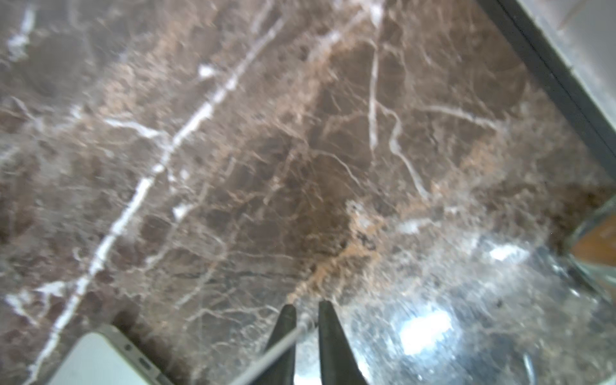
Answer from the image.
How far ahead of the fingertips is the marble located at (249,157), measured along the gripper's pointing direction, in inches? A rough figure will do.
2 inches.
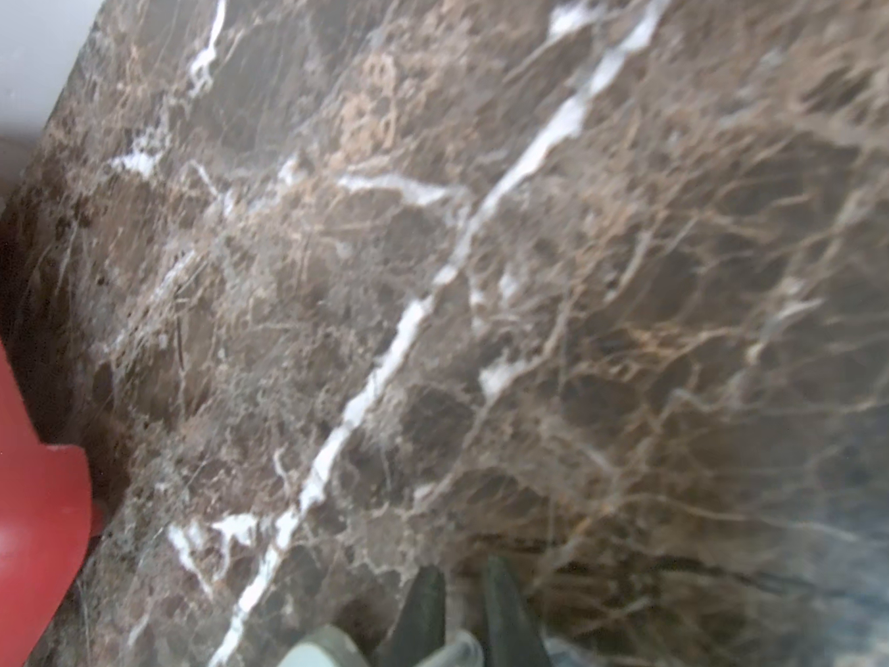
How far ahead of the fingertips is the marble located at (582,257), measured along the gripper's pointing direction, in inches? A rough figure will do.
1 inch.
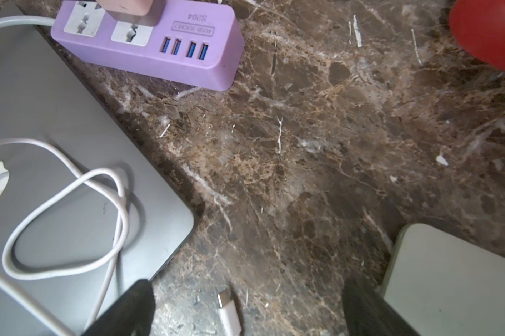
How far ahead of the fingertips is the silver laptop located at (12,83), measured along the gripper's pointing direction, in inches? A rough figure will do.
6 inches.
